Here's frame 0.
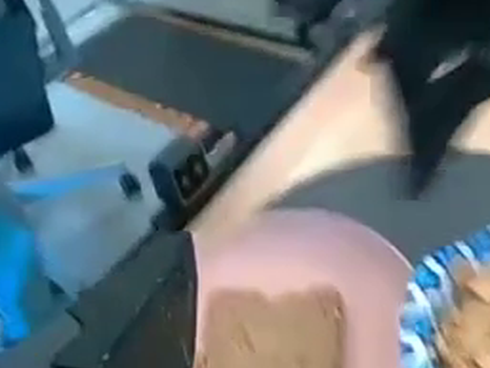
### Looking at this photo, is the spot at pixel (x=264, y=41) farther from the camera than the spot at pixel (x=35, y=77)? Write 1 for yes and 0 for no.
1

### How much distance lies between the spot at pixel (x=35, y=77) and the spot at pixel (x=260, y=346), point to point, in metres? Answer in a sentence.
In the real scene, the spot at pixel (x=35, y=77) and the spot at pixel (x=260, y=346) are separated by 1.0 m, point to point.

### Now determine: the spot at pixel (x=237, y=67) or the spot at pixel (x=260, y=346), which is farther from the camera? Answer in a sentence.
Of the spot at pixel (x=237, y=67) and the spot at pixel (x=260, y=346), the more remote from the camera is the spot at pixel (x=237, y=67).

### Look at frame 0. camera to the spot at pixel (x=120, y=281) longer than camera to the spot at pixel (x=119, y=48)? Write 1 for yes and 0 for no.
0

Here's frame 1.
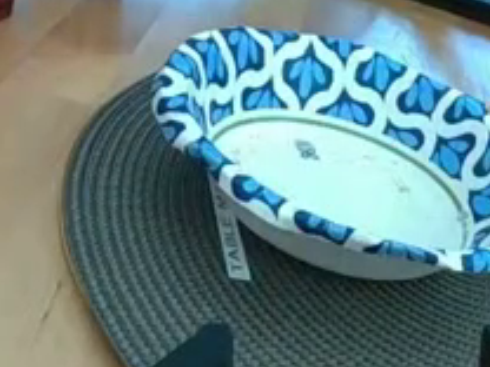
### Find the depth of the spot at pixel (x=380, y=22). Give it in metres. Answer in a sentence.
The picture puts the spot at pixel (x=380, y=22) at a depth of 0.6 m.

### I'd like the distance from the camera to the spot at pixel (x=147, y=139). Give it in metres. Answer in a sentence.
Relative to the camera, the spot at pixel (x=147, y=139) sits at a depth of 0.4 m.

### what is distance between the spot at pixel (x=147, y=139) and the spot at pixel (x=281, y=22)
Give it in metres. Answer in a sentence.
The straight-line distance between the spot at pixel (x=147, y=139) and the spot at pixel (x=281, y=22) is 0.2 m.

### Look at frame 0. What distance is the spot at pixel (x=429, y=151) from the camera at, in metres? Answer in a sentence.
Along the camera's viewing axis, the spot at pixel (x=429, y=151) is 0.3 m out.

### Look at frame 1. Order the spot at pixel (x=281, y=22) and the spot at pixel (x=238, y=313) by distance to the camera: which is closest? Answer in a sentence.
Comparing the spot at pixel (x=281, y=22) and the spot at pixel (x=238, y=313), the smaller distance from the camera belongs to the spot at pixel (x=238, y=313).

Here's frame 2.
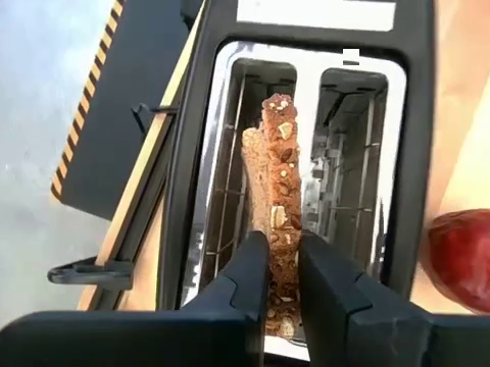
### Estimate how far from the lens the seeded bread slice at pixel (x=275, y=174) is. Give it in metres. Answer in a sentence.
In this image, the depth of the seeded bread slice at pixel (x=275, y=174) is roughly 0.1 m.

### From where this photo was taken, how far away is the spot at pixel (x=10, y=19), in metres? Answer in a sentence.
Judging by eye, the spot at pixel (x=10, y=19) is 1.2 m from the camera.

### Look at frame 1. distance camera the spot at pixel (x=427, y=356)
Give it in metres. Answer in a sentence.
The estimated depth of the spot at pixel (x=427, y=356) from the camera is 0.3 m.

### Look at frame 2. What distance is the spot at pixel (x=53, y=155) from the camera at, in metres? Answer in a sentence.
Judging by eye, the spot at pixel (x=53, y=155) is 1.2 m from the camera.

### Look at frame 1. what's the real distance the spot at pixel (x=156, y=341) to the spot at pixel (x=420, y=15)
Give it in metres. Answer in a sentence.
The direct distance between the spot at pixel (x=156, y=341) and the spot at pixel (x=420, y=15) works out to 0.5 m.

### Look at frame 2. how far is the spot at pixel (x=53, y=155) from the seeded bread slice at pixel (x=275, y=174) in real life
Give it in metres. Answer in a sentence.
The Euclidean distance from the seeded bread slice at pixel (x=275, y=174) to the spot at pixel (x=53, y=155) measures 1.3 m.

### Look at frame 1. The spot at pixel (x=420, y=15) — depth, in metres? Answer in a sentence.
The spot at pixel (x=420, y=15) lies at roughly 0.7 m from the camera.

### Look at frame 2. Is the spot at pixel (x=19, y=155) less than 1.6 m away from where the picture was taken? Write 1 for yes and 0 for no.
1

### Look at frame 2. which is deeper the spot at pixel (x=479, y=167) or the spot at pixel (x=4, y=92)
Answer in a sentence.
Depth comparison of the spot at pixel (x=479, y=167) and the spot at pixel (x=4, y=92): the farther is the spot at pixel (x=4, y=92).

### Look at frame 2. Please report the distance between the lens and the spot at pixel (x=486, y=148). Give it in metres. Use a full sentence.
The distance between the camera and the spot at pixel (x=486, y=148) comes out to 0.3 m.

